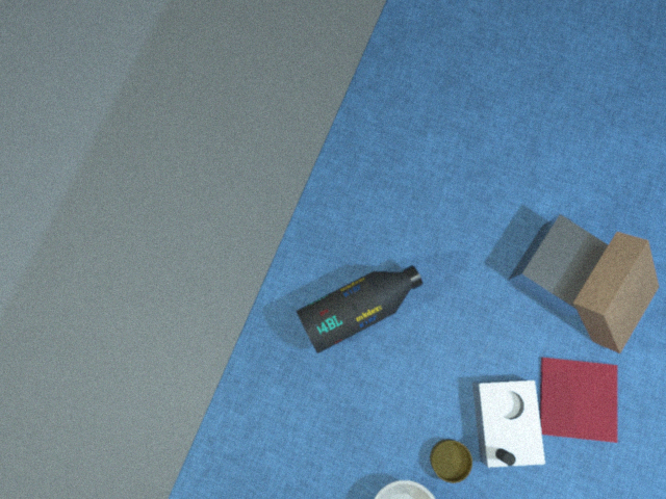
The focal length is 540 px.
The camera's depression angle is 79 degrees.
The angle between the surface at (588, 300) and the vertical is 50 degrees.
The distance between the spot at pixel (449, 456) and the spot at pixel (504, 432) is 77 mm.
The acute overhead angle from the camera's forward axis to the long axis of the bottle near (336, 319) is 63 degrees.
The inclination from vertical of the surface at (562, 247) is 90 degrees.
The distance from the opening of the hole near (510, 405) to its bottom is 17 mm.
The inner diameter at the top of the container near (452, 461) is 47 mm.
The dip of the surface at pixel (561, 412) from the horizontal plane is 0 degrees.
